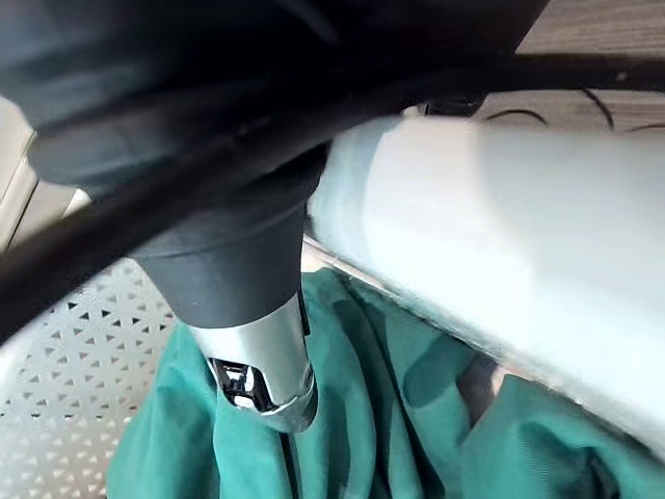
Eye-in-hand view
### Quick one: the spot at <530, 19> or the spot at <189, 261>, which is farther out from the camera?
spot at <530, 19>

### For the log: distance between the spot at <189, 261> and the spot at <530, 19> in centimetres? Number only.
12.0

### Checking: how far is the spot at <408, 214> from my camera right now in centimetres? Number only.
8.6

### Compute the depth of the spot at <535, 367> in camera coordinates. (Unit: centimetres) Number only.
8.1

### If I'm looking through this camera, how far away is the spot at <366, 153> in centimetres? Number only.
8.4

### Say the depth of the spot at <281, 169>. (Unit: centimetres) Number only.
6.6

### From the camera, how far is the spot at <521, 259> in centimetres? Number only.
6.4

